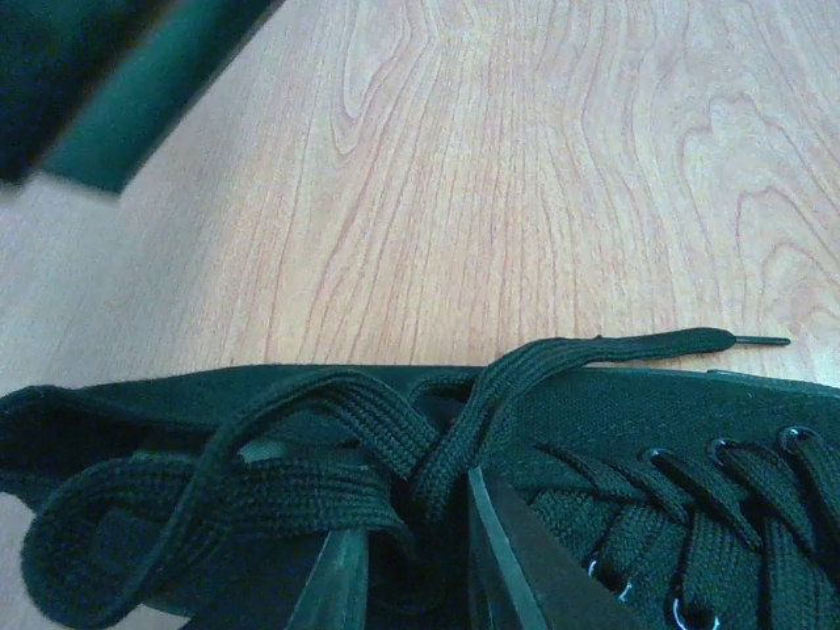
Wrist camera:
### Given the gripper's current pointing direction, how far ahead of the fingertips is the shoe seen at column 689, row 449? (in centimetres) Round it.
2 cm

